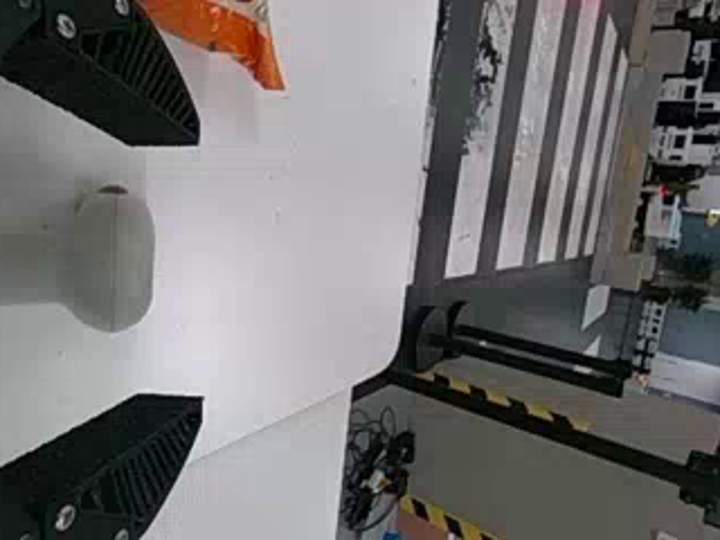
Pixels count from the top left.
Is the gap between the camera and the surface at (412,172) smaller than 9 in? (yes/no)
no

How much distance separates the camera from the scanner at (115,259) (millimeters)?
Depth: 246 mm.

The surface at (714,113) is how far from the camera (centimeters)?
782.2 cm or so.

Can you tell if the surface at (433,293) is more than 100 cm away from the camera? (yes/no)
yes

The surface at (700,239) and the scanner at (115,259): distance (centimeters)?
I get 1496.4 cm.

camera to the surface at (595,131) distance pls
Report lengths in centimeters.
It's 460.6 cm away.

